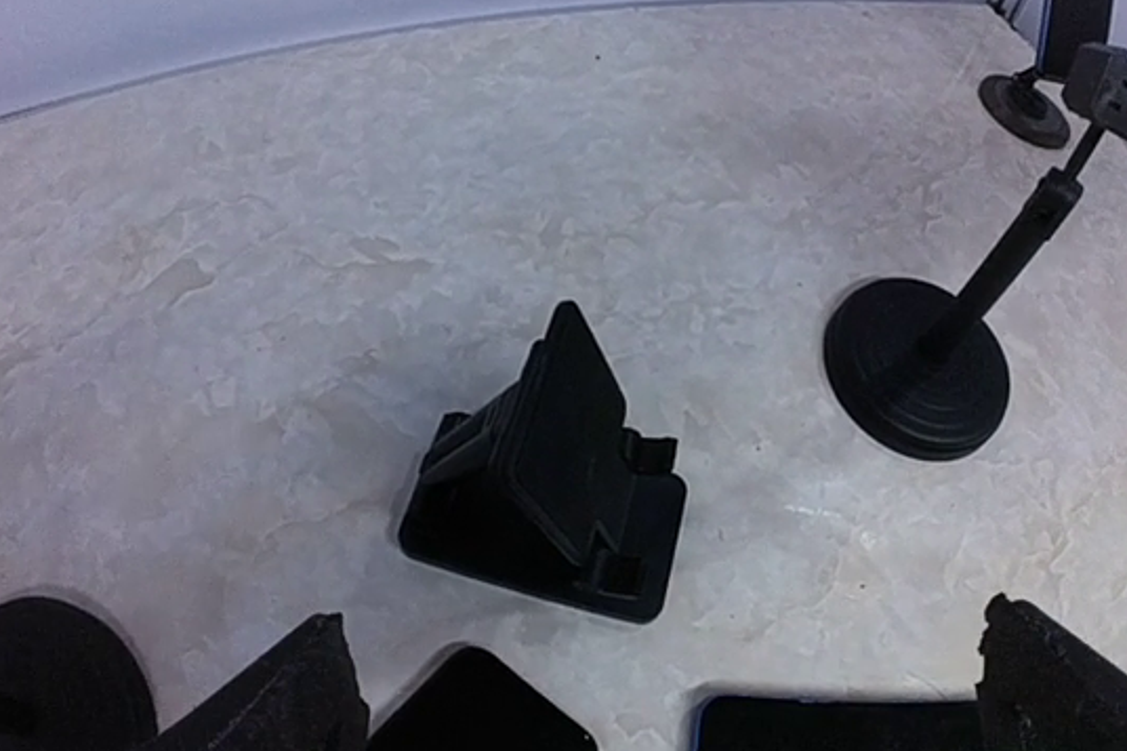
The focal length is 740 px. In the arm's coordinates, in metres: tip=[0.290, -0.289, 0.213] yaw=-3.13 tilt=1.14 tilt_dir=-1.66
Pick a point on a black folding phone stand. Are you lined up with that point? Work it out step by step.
Black folding phone stand: at (543, 499)
Spot straight below the gripper: (557, 745)
Offset right in the picture ~ -0.014 m
Offset up in the picture ~ 0.067 m
Picture right, in the arm's axes = (cos(yaw), sin(yaw)) = (cos(-3.13), sin(-3.13)) = (-1.000, -0.012)
Picture up, in the arm's axes = (-sin(yaw), cos(yaw)) = (0.012, -1.000)
Move = offset right * picture right + offset up * picture up = -0.014 * (-1.000, -0.012) + 0.067 * (0.012, -1.000) = (0.015, -0.067) m
Goal = tip + move = (0.290, -0.289) + (0.015, -0.067) = (0.305, -0.356) m
Distance to move = sqrt(0.015**2 + (-0.067)**2) = 0.069 m
Lined up (within 0.02 m)? 0.069 >= 0.02, so no
